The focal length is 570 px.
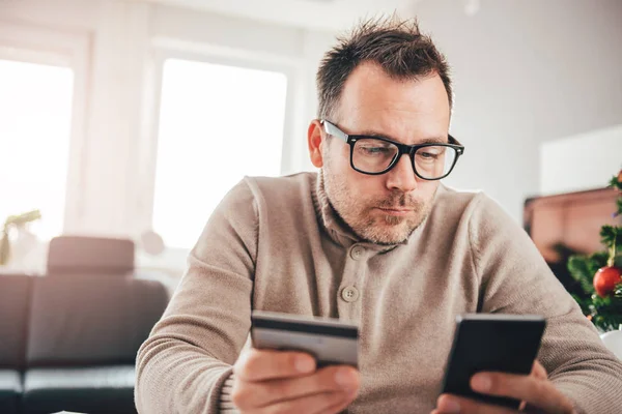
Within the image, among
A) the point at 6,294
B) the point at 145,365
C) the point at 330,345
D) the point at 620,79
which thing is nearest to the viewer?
the point at 330,345

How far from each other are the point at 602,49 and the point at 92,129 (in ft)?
12.0

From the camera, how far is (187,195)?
15.8 ft

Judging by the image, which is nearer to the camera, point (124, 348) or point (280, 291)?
point (280, 291)

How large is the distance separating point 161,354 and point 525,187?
2409 millimetres

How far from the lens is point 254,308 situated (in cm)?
118

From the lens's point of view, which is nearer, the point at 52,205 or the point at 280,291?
the point at 280,291

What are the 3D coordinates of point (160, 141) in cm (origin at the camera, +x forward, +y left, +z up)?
(475, 125, 55)

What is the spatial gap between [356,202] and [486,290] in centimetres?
34

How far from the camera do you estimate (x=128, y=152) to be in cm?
461

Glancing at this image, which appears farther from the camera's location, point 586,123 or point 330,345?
point 586,123

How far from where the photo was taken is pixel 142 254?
15.1 ft

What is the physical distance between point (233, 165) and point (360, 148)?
12.7 ft

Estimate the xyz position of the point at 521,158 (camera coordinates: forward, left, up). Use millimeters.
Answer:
(2998, -1107, 253)

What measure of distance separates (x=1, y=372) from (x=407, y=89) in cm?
248

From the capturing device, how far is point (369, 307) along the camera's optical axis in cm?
117

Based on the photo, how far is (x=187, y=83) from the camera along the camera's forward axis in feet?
15.9

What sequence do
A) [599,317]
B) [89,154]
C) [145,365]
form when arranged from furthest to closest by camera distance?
[89,154] → [599,317] → [145,365]

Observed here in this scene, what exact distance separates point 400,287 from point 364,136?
329 millimetres

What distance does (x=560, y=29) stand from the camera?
2725mm

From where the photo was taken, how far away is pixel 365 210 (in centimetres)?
117

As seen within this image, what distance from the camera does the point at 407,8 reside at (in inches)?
182

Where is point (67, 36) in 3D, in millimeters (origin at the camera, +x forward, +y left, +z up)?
(4566, 1943, 1363)
